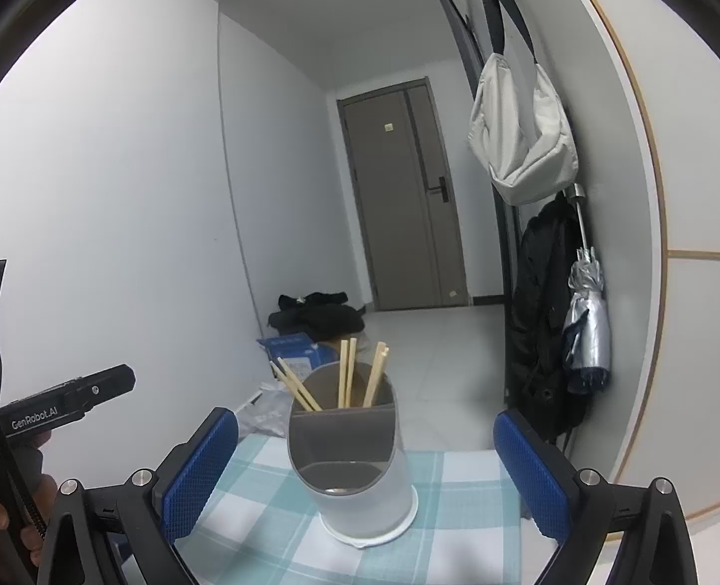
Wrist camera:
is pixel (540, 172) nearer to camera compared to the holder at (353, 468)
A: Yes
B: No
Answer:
B
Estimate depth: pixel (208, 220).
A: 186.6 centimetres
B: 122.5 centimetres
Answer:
B
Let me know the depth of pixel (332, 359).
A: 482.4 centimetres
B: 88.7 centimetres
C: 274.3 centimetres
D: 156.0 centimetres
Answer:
D
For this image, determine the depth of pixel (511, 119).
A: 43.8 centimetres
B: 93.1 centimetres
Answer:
A
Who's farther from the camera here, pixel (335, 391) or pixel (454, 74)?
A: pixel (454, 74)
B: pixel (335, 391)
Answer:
A
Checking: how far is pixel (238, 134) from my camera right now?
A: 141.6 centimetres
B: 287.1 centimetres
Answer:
A
